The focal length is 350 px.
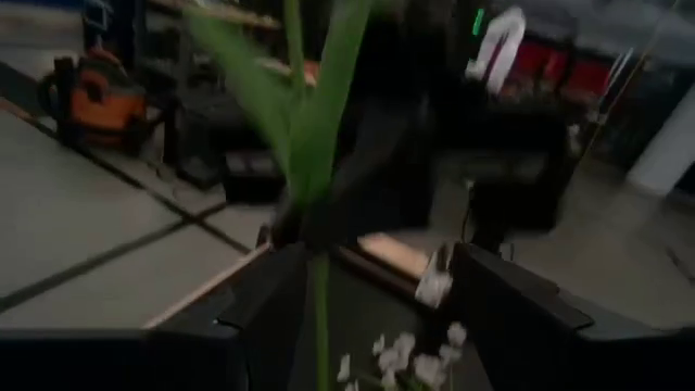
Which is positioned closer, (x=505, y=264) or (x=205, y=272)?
(x=505, y=264)

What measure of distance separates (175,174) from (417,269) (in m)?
2.247

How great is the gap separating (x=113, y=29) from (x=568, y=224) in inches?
192.08

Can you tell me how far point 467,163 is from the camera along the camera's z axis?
0.578 feet

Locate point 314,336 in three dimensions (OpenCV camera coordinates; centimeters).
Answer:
(-5.8, 22.5, 57.5)

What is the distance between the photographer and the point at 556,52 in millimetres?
3654

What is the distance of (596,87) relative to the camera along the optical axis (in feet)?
12.074

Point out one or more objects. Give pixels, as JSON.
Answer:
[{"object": "hanging stem", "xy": [320, 326]}]

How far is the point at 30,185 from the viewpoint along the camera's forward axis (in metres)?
1.991

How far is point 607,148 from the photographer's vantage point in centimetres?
500.0

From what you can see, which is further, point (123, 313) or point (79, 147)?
point (79, 147)

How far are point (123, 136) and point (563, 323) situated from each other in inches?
116.95

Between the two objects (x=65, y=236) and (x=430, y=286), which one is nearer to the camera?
(x=430, y=286)

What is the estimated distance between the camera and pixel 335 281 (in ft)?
2.301

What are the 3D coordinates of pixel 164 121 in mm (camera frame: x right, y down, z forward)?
(-1310, -550, 2473)

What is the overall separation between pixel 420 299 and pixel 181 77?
3317 mm

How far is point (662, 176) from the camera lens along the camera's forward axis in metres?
4.724

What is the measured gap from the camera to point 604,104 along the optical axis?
3.764m
